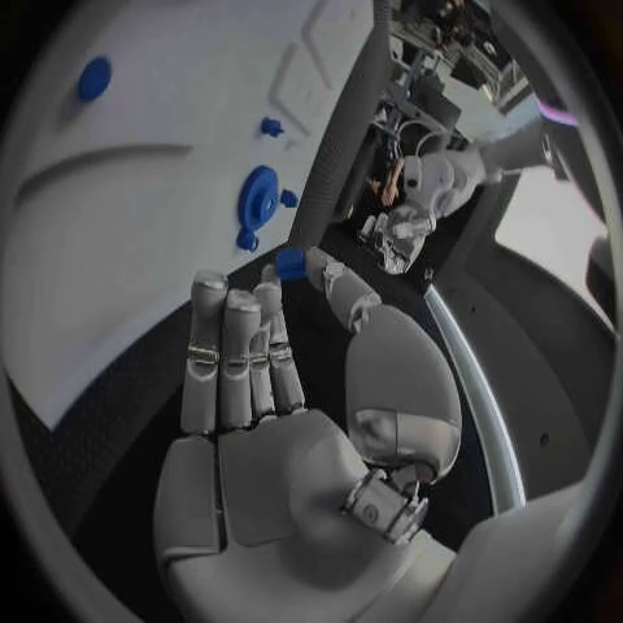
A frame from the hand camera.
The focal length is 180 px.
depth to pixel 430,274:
326.6 centimetres
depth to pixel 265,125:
12.4 centimetres
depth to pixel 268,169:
15.9 centimetres
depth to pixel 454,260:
260.8 centimetres
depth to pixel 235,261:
21.1 centimetres
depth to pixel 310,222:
47.6 centimetres
